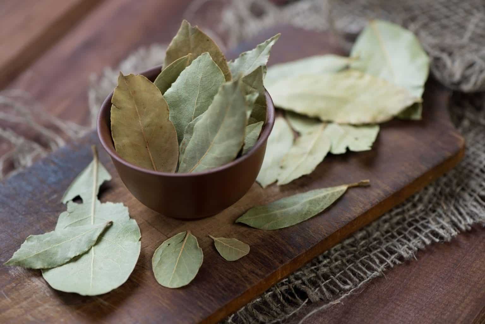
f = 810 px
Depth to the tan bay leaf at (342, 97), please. 46.4 cm.
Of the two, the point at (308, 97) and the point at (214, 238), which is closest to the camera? The point at (214, 238).
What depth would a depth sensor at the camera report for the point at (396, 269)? 40.1 cm.
